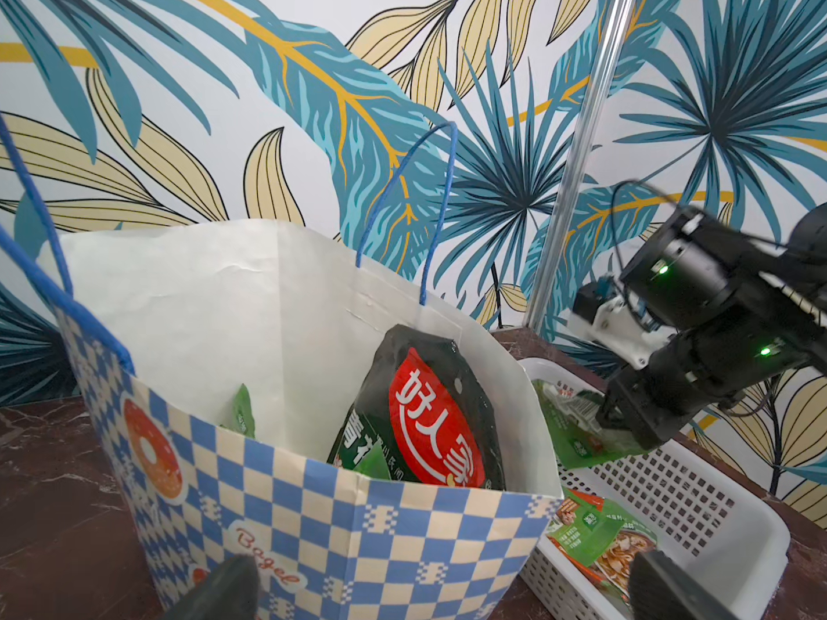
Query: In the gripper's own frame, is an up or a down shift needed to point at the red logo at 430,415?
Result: You'd move down.
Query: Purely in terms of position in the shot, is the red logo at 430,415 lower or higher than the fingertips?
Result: The red logo at 430,415 is higher in the shot.
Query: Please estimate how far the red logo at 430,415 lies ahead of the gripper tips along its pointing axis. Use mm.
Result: Around 142 mm forward.
